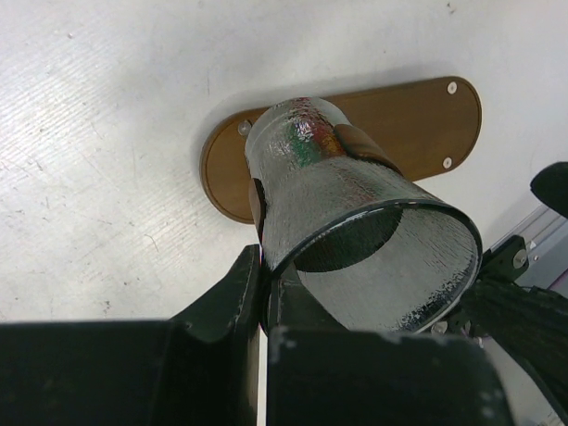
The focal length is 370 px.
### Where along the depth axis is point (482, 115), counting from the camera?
43.5 centimetres.

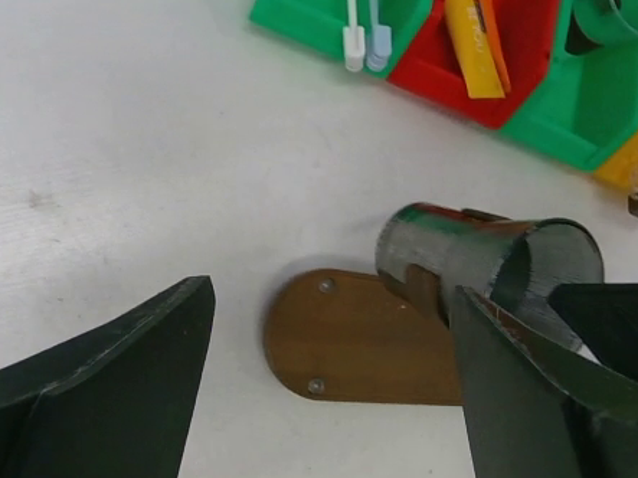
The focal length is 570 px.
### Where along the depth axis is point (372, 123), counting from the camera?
48.8 centimetres.

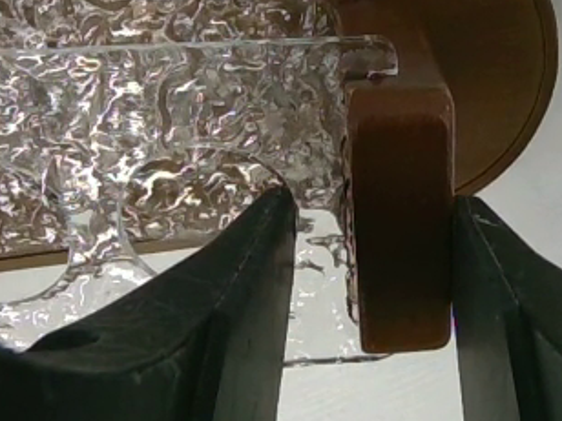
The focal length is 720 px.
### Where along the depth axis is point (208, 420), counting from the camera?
7.9 centimetres.

